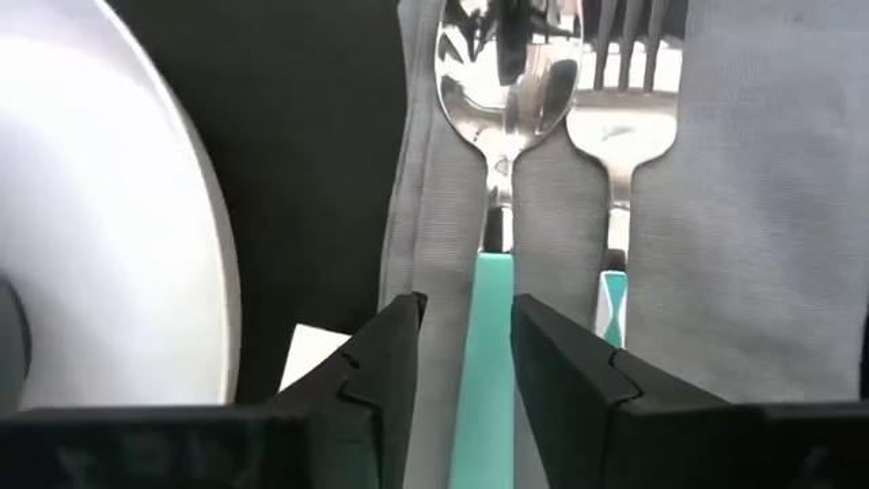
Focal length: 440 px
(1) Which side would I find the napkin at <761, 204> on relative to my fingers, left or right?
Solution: right
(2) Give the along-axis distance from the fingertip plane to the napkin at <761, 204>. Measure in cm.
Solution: about 1.6 centimetres
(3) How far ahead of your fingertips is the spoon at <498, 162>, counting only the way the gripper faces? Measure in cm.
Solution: about 3.3 centimetres
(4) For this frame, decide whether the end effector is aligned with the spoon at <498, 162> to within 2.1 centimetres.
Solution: no
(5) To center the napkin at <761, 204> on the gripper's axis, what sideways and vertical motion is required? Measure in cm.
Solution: 7.7 centimetres right / 2.4 centimetres up
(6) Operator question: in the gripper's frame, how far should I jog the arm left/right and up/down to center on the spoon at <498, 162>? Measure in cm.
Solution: 0.9 centimetres right / 3.2 centimetres up
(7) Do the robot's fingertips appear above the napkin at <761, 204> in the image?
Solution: no
